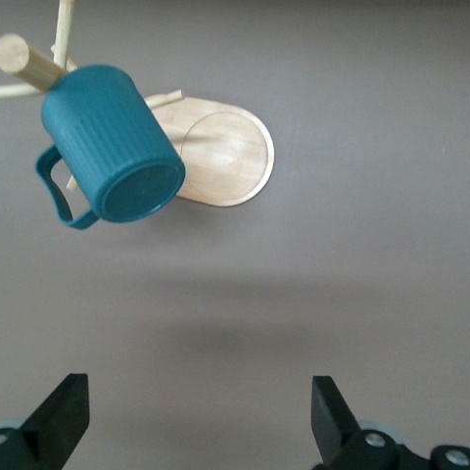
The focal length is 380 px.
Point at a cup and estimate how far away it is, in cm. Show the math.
Position in the image: (127, 168)
Endpoints: (66, 75), (134, 219)
Apparent size = √((134 − 66)² + (219 − 75)²) = 159 px
Physical size ≈ 11.7 cm
Depth = focal length × physical size ÷ apparent size = 380 × 11.7 ÷ 159 = 28.0 cm
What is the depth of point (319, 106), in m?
0.508
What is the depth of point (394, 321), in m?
0.522
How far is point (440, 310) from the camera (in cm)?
51.5
